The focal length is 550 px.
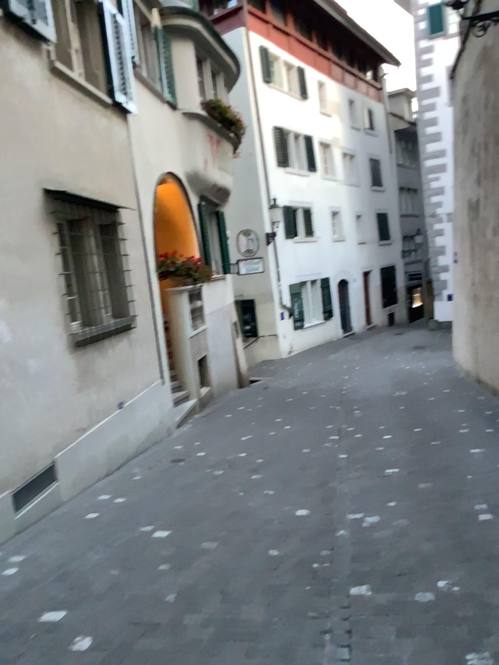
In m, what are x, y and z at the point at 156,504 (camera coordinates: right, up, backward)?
(-0.76, -1.48, -4.55)

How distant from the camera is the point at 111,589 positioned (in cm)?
306

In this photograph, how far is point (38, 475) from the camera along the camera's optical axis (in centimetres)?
459

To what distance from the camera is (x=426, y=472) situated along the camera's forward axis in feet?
15.6

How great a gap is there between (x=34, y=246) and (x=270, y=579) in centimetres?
331

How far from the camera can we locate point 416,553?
3232 millimetres

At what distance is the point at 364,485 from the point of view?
15.3 feet

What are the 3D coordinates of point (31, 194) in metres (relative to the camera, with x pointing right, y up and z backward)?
(-1.85, 1.11, -4.69)

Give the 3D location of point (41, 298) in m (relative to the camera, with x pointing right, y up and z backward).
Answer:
(-1.80, 0.23, -4.80)

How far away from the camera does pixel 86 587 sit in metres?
3.11

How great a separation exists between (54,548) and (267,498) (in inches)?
66.4

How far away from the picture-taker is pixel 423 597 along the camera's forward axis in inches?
107

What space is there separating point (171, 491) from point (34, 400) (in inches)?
56.3

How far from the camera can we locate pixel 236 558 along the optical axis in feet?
11.1

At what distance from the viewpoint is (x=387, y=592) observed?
282 centimetres

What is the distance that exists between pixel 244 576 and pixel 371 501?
1486 millimetres
